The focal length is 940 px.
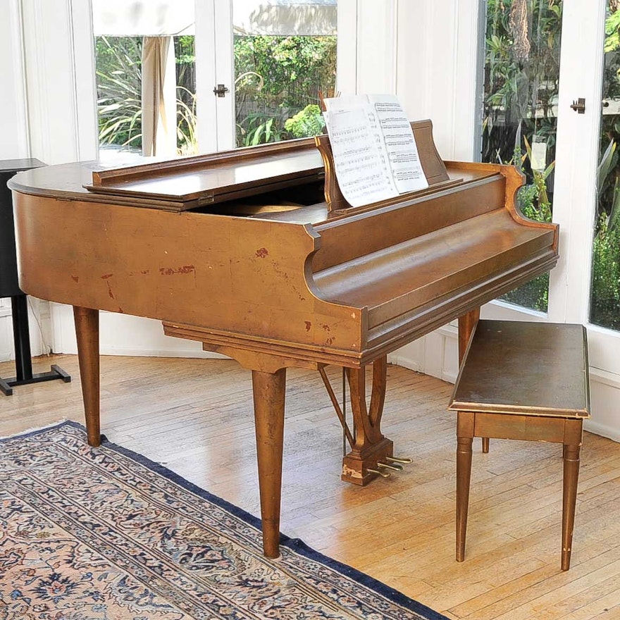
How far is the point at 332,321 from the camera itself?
2.21m

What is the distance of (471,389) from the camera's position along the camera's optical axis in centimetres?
251

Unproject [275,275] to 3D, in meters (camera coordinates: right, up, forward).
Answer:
(-0.08, 0.08, 2.27)

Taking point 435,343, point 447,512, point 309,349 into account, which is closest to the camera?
point 309,349

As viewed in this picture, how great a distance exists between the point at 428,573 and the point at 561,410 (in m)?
0.57

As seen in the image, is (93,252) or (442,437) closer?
(93,252)

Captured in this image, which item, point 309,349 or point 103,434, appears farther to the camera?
point 103,434

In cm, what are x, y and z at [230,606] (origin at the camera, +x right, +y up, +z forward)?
(-20, -74, 236)

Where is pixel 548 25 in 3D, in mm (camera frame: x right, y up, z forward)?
(882, 1054, 3479)

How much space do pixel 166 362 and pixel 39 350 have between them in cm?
63

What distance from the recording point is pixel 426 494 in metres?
3.00

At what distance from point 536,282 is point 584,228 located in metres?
0.33

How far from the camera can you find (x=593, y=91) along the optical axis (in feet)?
10.9

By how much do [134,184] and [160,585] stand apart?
109cm

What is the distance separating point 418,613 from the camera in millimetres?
2320

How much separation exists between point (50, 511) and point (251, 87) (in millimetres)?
2188

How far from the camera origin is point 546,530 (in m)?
2.76

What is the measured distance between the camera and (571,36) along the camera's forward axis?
3.35 m

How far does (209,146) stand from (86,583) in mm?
2348

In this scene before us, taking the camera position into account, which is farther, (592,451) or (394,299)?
(592,451)

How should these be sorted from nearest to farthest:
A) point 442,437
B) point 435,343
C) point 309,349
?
point 309,349 < point 442,437 < point 435,343

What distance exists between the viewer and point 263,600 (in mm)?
2383

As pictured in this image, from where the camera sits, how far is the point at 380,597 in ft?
7.87
